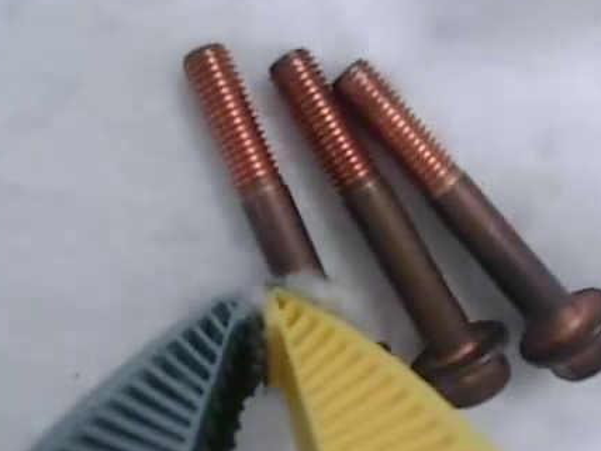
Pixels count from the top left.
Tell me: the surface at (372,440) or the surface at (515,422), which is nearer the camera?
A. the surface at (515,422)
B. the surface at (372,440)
B
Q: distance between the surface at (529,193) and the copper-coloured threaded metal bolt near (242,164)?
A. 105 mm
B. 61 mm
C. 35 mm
B
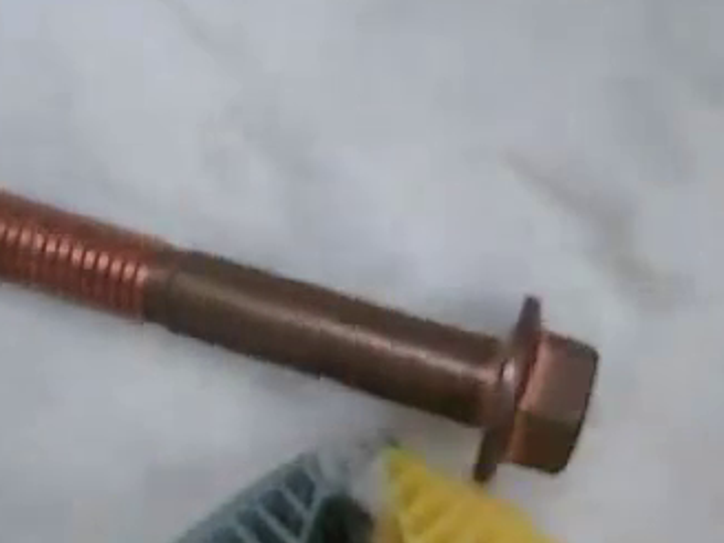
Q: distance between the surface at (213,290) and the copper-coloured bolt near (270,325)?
8 mm.
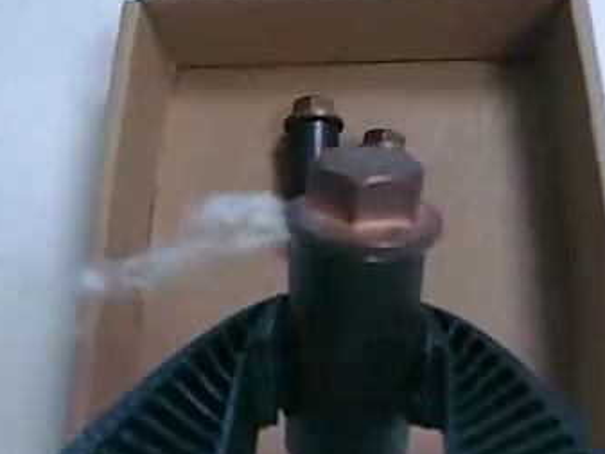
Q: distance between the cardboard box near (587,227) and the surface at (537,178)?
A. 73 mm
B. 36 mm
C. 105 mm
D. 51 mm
B
